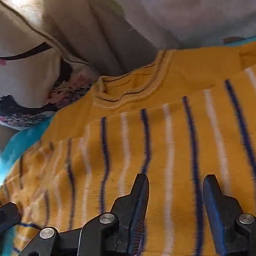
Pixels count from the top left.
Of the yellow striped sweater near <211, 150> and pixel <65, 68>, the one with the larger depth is pixel <65, 68>.
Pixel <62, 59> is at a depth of thirty-one centimetres.
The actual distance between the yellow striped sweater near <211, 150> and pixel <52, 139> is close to twenty-five centimetres.
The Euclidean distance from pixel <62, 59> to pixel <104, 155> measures twenty centimetres.
